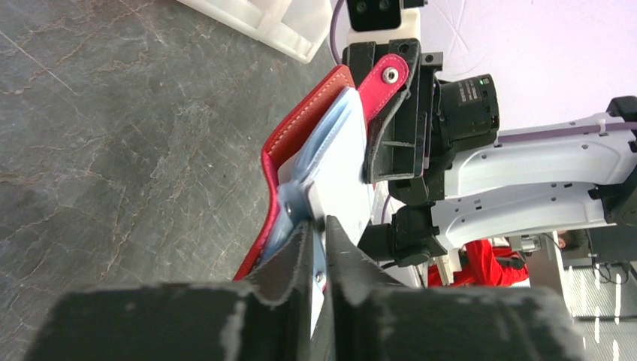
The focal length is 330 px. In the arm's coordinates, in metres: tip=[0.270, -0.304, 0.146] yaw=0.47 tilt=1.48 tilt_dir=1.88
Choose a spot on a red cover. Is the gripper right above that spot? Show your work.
Red cover: pixel (284, 143)
Spot straight below the gripper: (132, 261)
Gap right in the image ~ -0.028 m (as if seen from straight overhead; perspective puts the point's pixel right of the landing spot)
Gap up in the image ~ 0.026 m
Image right, in the arm's axes = (cos(yaw), sin(yaw)) = (cos(0.47), sin(0.47)) = (0.892, 0.453)
Image up, in the arm's axes = (-sin(yaw), cos(yaw)) = (-0.453, 0.892)
Move = gap right * image right + gap up * image up = -0.028 * (0.892, 0.453) + 0.026 * (-0.453, 0.892) = (-0.037, 0.011) m
New position = tip + move = (0.270, -0.304) + (-0.037, 0.011) = (0.233, -0.293) m
Distance to move = sqrt((-0.037)**2 + 0.011**2) = 0.039 m
Lined up (within 0.02 m)? 0.039 >= 0.02, so no
